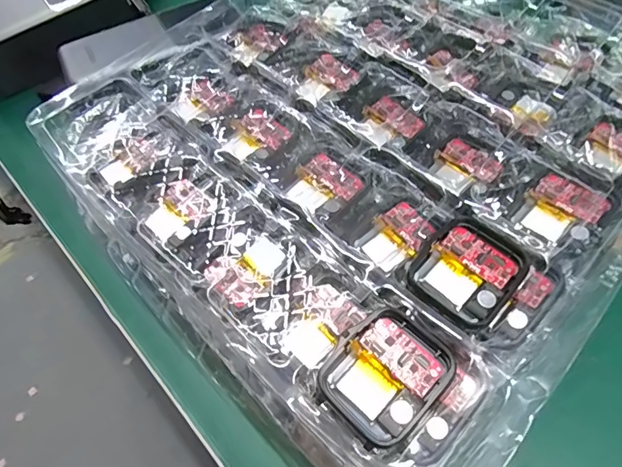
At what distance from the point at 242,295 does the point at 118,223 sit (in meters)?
0.079

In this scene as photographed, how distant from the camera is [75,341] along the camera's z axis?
991mm

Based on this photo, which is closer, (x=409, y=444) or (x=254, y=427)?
(x=409, y=444)

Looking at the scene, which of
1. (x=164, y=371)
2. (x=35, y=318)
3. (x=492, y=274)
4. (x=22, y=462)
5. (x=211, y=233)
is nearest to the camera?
(x=492, y=274)

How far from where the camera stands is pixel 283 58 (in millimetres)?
267

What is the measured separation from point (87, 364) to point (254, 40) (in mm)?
920

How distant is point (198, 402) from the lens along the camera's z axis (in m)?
0.228

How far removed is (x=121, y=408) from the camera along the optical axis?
3.026 feet

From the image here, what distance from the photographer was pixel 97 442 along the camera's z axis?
2.946 feet

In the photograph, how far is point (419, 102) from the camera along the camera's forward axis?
9.15 inches

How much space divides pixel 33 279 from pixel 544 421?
3.838 ft

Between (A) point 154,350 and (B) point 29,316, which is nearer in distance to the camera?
(A) point 154,350

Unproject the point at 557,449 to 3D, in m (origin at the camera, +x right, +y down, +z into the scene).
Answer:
(0.111, 0.098, 0.199)

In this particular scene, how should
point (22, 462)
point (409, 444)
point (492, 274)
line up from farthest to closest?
point (22, 462) → point (492, 274) → point (409, 444)

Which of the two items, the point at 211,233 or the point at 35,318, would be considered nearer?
the point at 211,233

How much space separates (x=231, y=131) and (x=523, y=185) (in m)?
0.151

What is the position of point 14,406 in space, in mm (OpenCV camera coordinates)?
(-623, 362, 926)

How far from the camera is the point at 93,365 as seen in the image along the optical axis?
0.968m

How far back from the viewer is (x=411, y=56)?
0.841ft

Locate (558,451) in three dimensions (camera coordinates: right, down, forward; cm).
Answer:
(11.2, 9.8, 19.9)

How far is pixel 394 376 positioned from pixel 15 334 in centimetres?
110.7

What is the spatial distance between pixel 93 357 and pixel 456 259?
996mm

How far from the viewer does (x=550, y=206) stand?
8.22 inches
